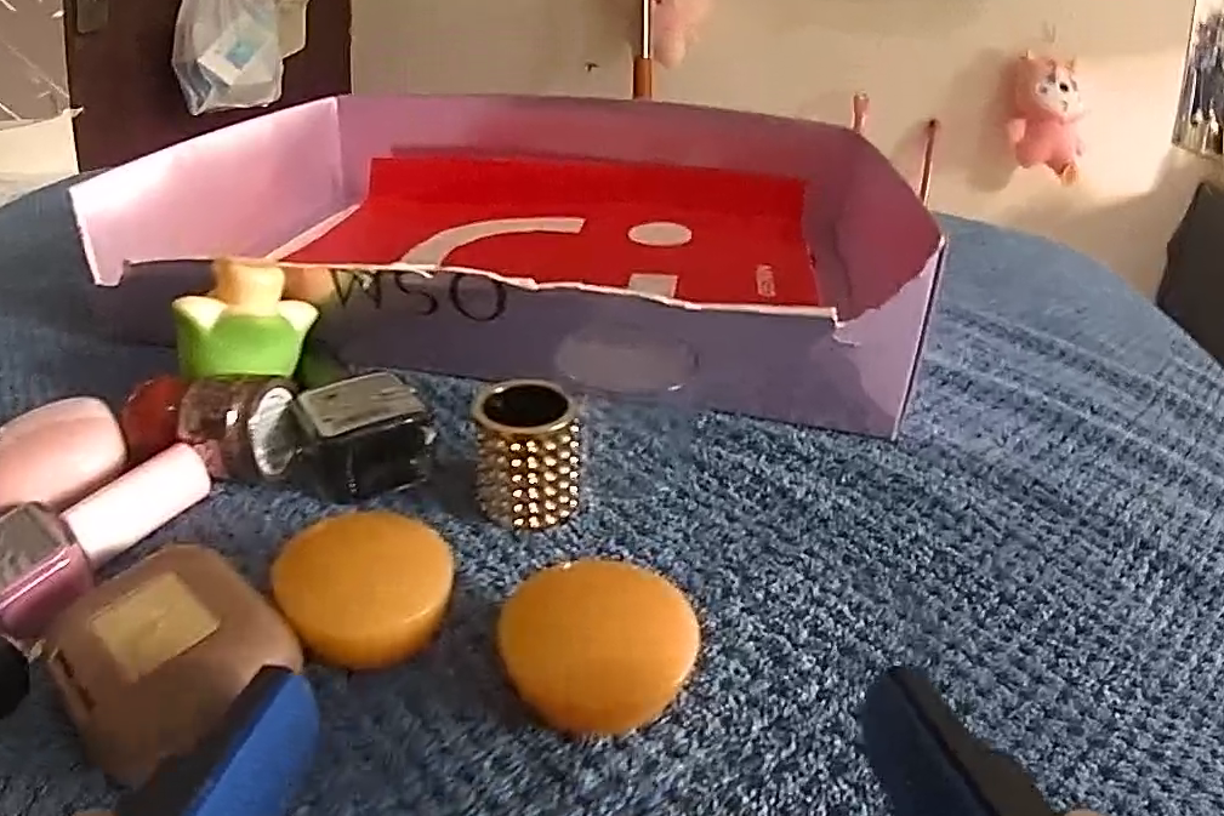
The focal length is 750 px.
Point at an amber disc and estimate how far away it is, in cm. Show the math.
Position in the image: (597, 644)
Endpoints: (505, 678), (695, 615)
Size in pixels = √((695 - 505)² + (678 - 615)²) = 200 px
Physical size ≈ 3.8 cm
Depth = focal length × physical size / size in pixels = 750 × 3.8 / 200 = 14.2 cm
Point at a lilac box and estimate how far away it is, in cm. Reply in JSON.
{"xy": [899, 344], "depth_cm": 20.6}
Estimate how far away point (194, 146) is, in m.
0.302
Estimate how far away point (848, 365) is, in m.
0.210
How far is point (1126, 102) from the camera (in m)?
1.066
